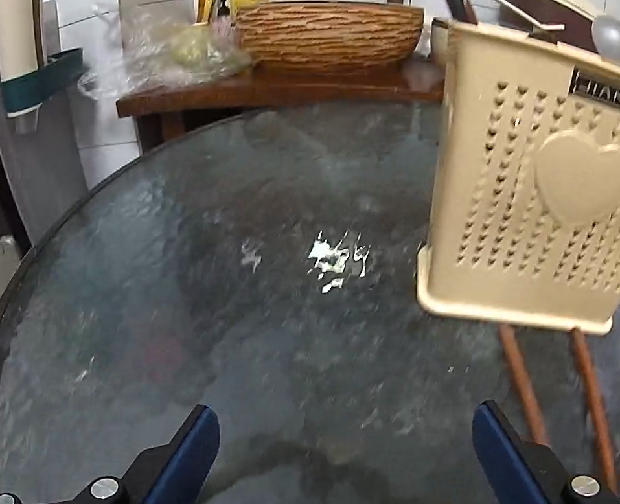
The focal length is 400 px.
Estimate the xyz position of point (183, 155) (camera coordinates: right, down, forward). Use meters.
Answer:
(-0.139, -0.107, 0.414)

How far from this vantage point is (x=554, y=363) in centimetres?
18.5

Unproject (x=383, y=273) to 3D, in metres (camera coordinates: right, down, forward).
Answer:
(0.047, 0.014, 0.250)

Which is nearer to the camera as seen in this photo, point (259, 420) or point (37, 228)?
point (259, 420)

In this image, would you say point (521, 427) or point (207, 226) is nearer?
point (521, 427)

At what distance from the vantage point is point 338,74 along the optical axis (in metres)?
0.686

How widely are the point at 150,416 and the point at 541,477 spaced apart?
6.70 inches

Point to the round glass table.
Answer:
(154, 280)

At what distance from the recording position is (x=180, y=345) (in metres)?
0.207

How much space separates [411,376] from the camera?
18.7 cm

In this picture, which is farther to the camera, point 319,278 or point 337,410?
point 319,278

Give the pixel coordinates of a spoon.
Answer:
(615,41)

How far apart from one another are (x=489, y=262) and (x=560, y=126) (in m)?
0.084

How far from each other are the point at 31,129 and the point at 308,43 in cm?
51.6

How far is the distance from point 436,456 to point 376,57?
0.685 m

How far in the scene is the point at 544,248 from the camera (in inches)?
7.09

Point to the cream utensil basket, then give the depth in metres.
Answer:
[562, 201], 0.157 metres

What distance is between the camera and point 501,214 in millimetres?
173

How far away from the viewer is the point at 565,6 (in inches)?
25.01

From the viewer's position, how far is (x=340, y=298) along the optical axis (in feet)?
0.767
